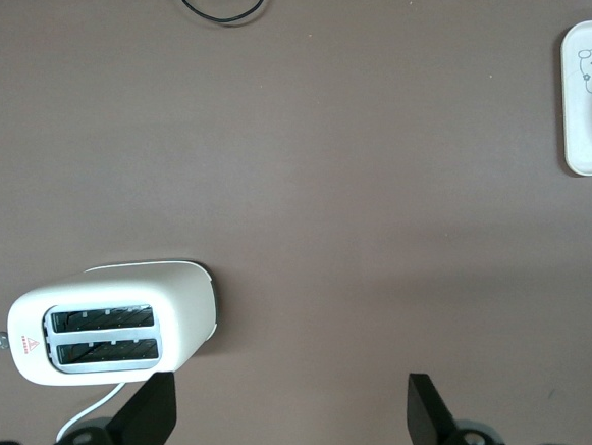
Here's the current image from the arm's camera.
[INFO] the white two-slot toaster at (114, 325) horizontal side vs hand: left
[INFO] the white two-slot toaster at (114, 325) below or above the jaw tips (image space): above
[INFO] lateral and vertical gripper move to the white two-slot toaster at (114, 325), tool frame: 252mm to the left, 69mm down
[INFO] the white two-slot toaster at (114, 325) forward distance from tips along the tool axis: 341mm
